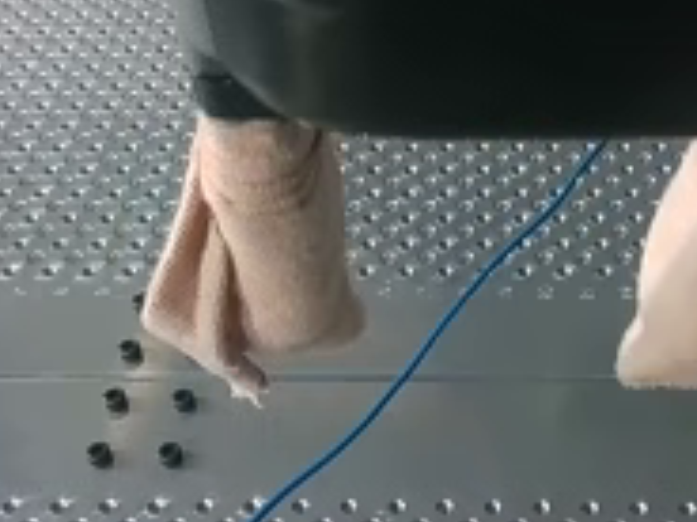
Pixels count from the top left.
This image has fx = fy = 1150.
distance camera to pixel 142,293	583 millimeters
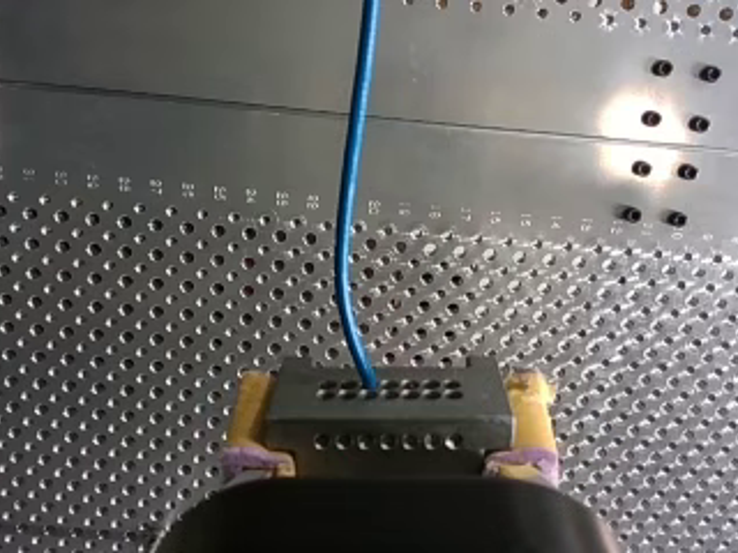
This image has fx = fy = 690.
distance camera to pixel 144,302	478 millimeters
